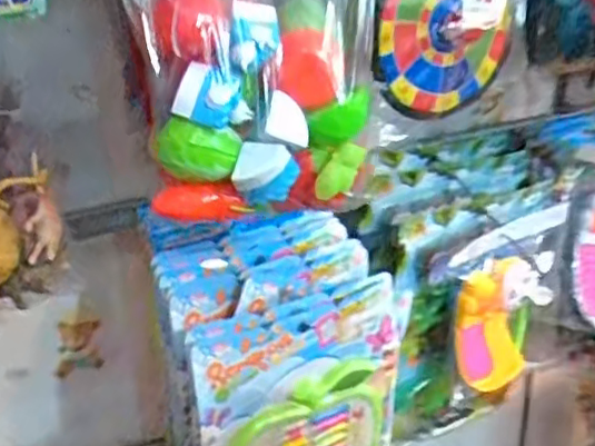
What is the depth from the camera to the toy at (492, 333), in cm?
85.6
